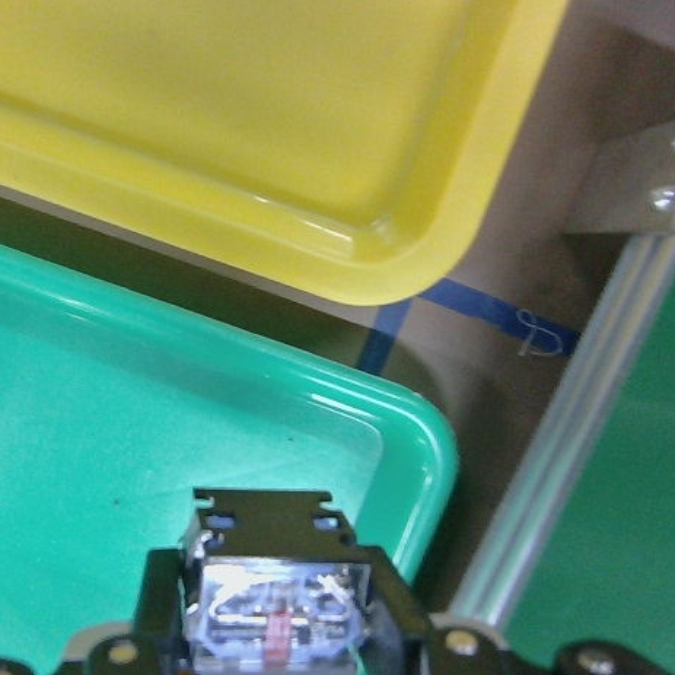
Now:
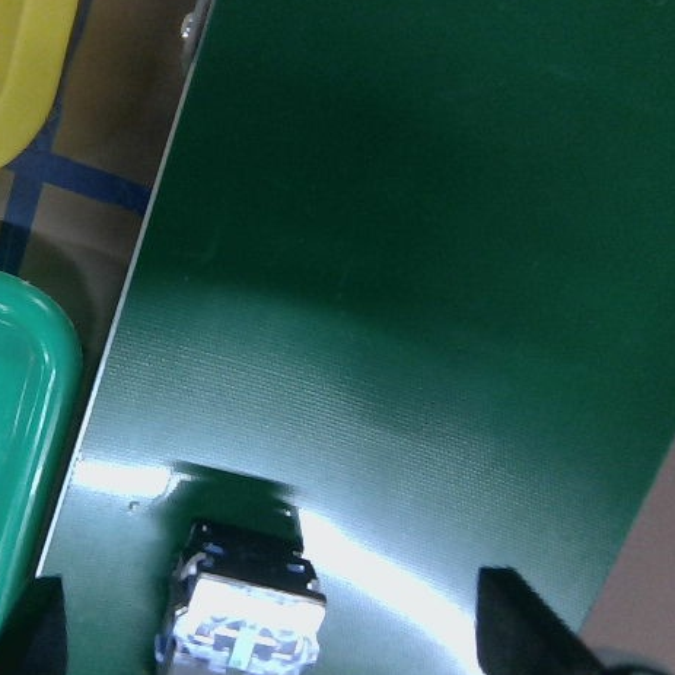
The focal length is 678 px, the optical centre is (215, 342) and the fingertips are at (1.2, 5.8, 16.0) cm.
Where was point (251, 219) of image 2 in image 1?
out of view
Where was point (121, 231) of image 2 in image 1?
[481, 342]
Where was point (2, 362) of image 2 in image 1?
[355, 456]
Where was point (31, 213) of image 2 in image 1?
[398, 323]
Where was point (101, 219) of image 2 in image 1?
[462, 330]
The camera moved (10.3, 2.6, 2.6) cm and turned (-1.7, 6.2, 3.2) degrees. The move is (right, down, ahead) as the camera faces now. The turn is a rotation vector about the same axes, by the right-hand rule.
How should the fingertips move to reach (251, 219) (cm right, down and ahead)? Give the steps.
In image 1: out of view, so can't triangulate
Estimated depth ~ 16.4 cm
Right of the camera = (x - centre x) * depth / focal length = (251 - 215) * 16.4 / 678 = 0.9 cm
Down from the camera = (y - centre y) * depth / focal length = (219 - 342) * 16.4 / 678 = -3.0 cm
From the fingertips = (right, down, depth) - fingertips = (0.9, -3.0, 16.4) - (1.2, 5.8, 16.0) = (-0.3, -8.8, 0.4) cm
Between the fingers? no
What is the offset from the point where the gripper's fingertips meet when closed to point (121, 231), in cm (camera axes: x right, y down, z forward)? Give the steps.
In image 1: (481, 342)
Lens distortion: small
With the camera's turn undone = (481, 342) rotated by (1.7, -6.2, -3.2) degrees = (399, 310)
Disparity in x = 399 - 121 = 278 px
Pixels from centre = 399 - 215 = 184 px
Depth = (focal length * move right - pixels from centre * move ahead) / disparity = (678 * 10.3 - 184 * 2.6) / 278 = (6983.4 - 478.4) / 278 = 6505 / 278 = 23.4 cm
Right of the camera = (x - centre x) * depth / focal length = (121 - 215) * 23.4 / 678 = -3.2 cm
Down from the camera = (y - centre y) * depth / focal length = (231 - 342) * 23.4 / 678 = -3.8 cm
From the fingertips = (right, down, depth) - fingertips = (-3.2, -3.8, 23.4) - (1.2, 5.8, 16.0) = (-4.4, -9.6, 7.4) cm
Between the fingers? no
